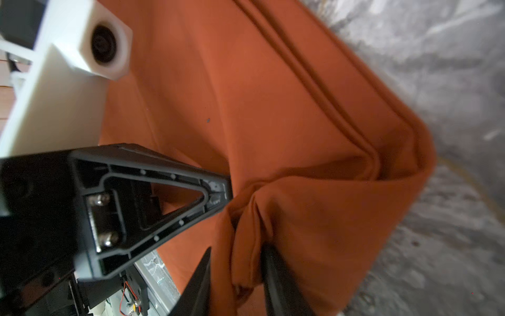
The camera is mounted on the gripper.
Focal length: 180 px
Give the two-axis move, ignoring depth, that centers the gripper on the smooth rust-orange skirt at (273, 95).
0.012 m to the right, 0.076 m up
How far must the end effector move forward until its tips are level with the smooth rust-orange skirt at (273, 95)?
0.016 m
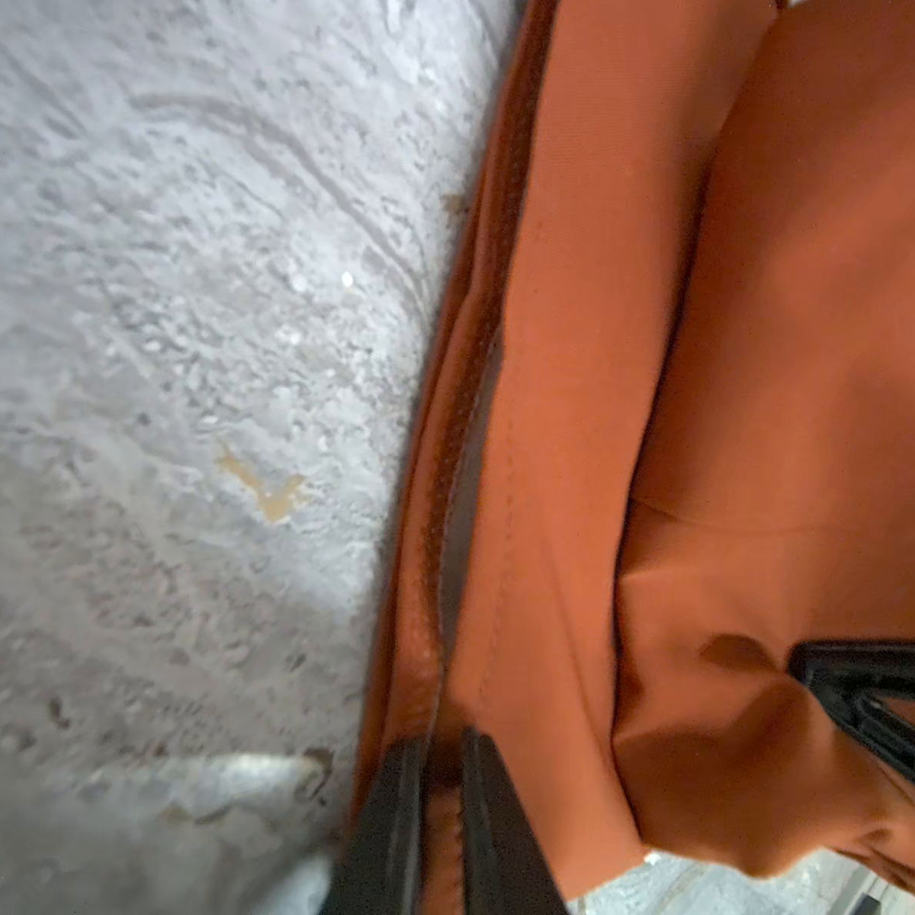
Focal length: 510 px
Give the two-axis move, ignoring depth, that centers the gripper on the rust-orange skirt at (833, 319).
0.081 m to the right, 0.065 m up
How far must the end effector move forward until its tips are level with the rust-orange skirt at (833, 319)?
0.045 m
